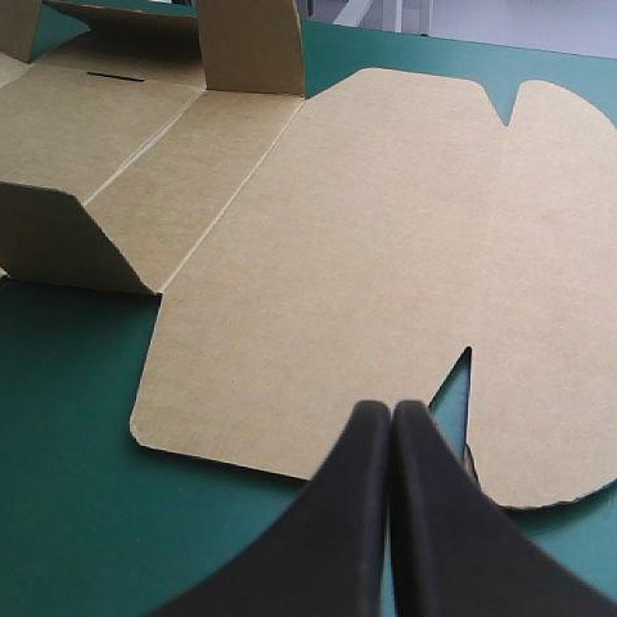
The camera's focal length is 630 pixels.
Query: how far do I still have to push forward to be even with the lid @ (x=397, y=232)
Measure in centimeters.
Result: About 31.4 cm along the axis.
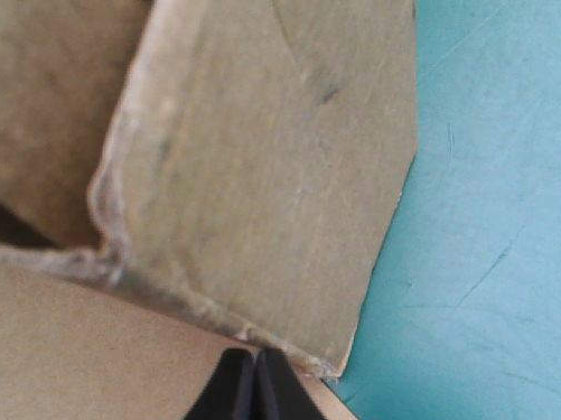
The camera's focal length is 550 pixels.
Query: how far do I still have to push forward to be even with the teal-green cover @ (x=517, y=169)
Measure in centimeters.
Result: About 11.2 cm along the axis.
